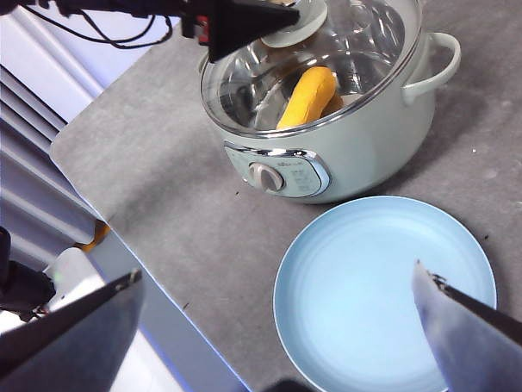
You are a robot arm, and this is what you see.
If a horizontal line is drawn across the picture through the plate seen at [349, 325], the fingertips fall above it.
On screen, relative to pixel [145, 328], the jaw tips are higher.
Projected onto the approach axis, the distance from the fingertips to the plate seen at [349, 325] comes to 18.7 cm.
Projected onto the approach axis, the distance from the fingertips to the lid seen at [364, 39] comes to 38.8 cm.
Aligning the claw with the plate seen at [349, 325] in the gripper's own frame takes 6.4 cm right and 16.6 cm down.
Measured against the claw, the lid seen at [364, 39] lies right.
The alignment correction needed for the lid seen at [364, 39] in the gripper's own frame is 9.9 cm right and 8.9 cm up.
